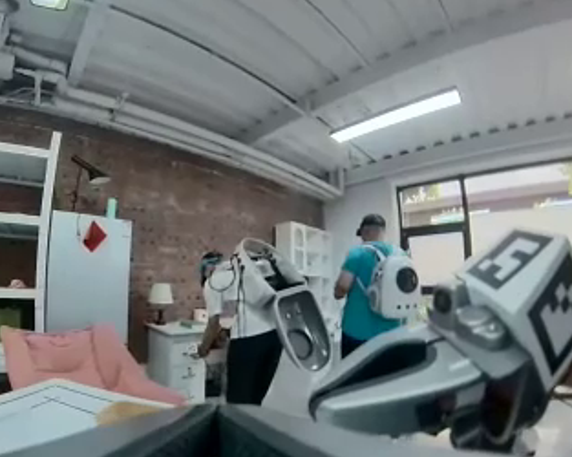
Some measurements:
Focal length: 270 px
How far off is the spot at pixel 249,172 from whoever took this picture in cm? Just the number.
=> 365
depth from camera for the spot at pixel 125,375
(in cm) Just the number.
=> 110
distance from camera to the spot at pixel 74,326 in cm? Just the number.
=> 127
Camera distance of the spot at pixel 304,200 in cm? Just the number.
=> 452
What is the depth value of the spot at pixel 189,86 in cm? Just the number.
=> 244
300 cm — is the spot at pixel 247,24 closer than that to the camera?
=> yes
